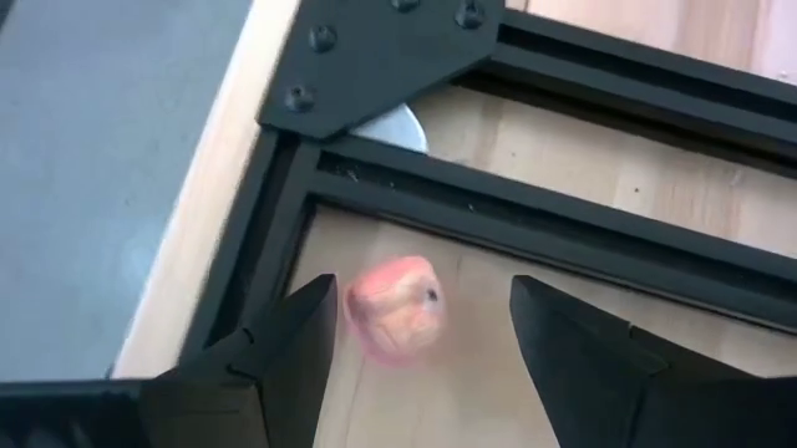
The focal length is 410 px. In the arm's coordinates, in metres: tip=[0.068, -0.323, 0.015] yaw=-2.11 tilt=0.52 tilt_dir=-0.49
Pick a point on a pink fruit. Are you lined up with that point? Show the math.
Pink fruit: pixel (395, 309)
Going straight down, the gripper lands at: (434, 293)
Gap right in the image ≈ -0.010 m
Gap up in the image ≈ -0.004 m
Image right, in the arm's axes = (cos(yaw), sin(yaw)) = (cos(-2.11), sin(-2.11)) = (-0.513, -0.858)
Image up, in the arm's axes = (-sin(yaw), cos(yaw)) = (0.858, -0.513)
Move = gap right * image right + gap up * image up = -0.010 * (-0.513, -0.858) + (-0.004) * (0.858, -0.513) = (0.002, 0.011) m
New position = tip + move = (0.068, -0.323) + (0.002, 0.011) = (0.070, -0.312) m
Length of the move = sqrt(0.002^2 + 0.011^2) = 0.011 m
Lined up (within 0.02 m)? 0.011 < 0.02, so yes
